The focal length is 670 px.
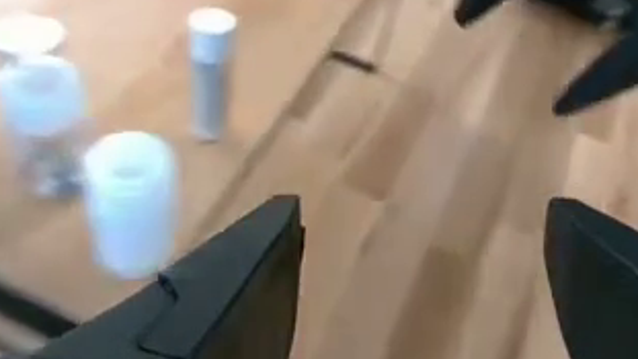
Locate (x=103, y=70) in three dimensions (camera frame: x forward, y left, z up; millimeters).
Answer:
(372, 118, 60)

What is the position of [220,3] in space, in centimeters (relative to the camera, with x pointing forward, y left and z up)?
(42.5, 6.3, 11.4)

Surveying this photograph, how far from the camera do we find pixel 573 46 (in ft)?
2.314

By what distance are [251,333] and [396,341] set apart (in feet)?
1.307

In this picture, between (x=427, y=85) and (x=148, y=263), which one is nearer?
(x=148, y=263)

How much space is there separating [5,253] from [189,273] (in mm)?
247

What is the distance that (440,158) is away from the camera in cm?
57.2

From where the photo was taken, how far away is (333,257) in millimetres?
494

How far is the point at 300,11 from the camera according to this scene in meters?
0.432

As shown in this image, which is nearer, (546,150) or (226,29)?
(226,29)

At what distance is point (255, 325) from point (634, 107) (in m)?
0.669

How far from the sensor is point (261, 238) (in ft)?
0.290

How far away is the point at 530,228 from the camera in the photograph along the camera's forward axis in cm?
53.5

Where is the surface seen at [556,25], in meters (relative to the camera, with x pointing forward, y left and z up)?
(0.728, -0.273, 0.175)

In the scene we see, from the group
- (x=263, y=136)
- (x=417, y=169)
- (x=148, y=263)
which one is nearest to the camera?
(x=148, y=263)

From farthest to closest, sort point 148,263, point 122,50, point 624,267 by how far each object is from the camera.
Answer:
1. point 122,50
2. point 148,263
3. point 624,267

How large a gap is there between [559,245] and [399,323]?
37.8 centimetres

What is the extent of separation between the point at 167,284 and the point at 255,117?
0.292 meters

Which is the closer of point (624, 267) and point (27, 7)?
point (624, 267)

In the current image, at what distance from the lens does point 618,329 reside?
8.2cm

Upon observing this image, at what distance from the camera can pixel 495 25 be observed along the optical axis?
711 millimetres

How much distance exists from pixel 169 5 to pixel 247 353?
374 mm

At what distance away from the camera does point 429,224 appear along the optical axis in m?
0.524
